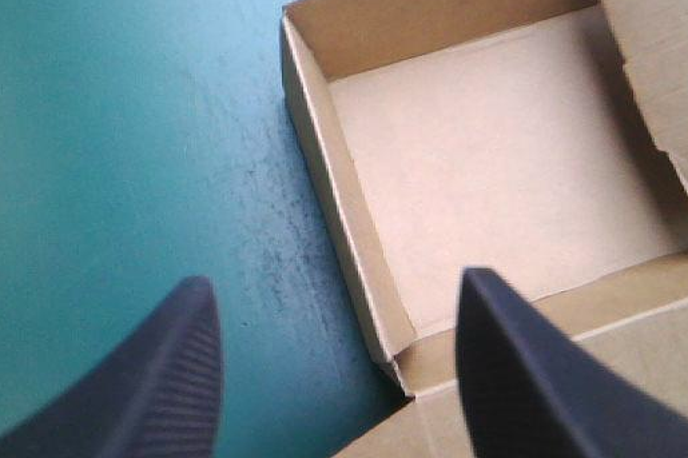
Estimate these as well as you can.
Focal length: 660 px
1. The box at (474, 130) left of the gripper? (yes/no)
no
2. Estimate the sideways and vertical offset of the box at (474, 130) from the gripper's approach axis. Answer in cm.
Move the gripper 9.8 centimeters to the right and 7.5 centimeters down.
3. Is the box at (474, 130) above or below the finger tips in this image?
The box at (474, 130) appears above the finger tips in the image.
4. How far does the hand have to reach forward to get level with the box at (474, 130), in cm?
Estimated 31.9 centimeters.
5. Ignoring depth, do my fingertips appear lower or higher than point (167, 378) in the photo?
The fingertips are higher in the photo.
